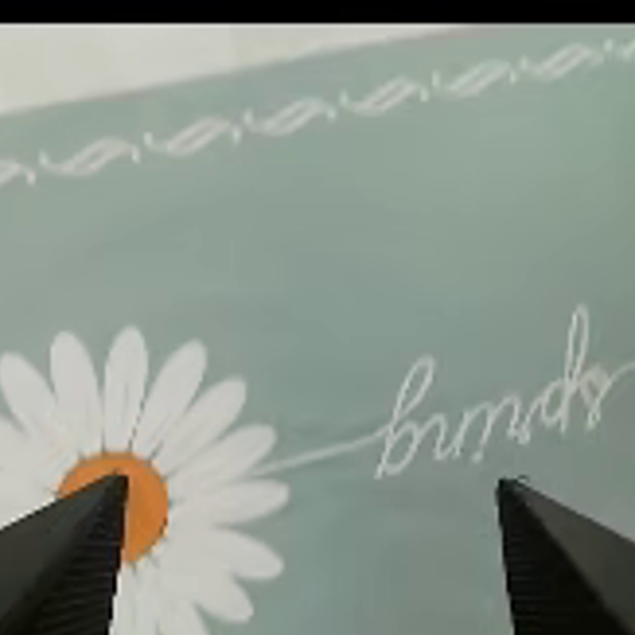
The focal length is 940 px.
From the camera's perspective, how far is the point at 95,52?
311 mm

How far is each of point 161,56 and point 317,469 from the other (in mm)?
150

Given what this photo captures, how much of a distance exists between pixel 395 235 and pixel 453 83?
0.193 ft

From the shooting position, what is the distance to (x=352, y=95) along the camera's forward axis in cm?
33.2

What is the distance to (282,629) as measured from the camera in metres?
0.326

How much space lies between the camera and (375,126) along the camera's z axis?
0.334m

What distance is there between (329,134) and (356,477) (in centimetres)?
12.1

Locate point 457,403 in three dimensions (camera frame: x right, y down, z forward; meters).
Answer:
(0.051, 0.031, 0.342)

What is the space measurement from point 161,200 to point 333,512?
12.4 cm

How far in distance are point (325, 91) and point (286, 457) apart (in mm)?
128

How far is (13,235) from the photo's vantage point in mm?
306

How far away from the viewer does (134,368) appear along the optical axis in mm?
315

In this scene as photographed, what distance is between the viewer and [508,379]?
347mm

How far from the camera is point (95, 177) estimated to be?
312 millimetres

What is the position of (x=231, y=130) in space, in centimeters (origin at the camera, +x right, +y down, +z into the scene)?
(-2.9, -6.3, 32.2)

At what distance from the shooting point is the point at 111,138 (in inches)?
12.32

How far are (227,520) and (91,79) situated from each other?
15.4 centimetres

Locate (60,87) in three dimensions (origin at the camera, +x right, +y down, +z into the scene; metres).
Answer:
(-0.083, -0.075, 0.309)
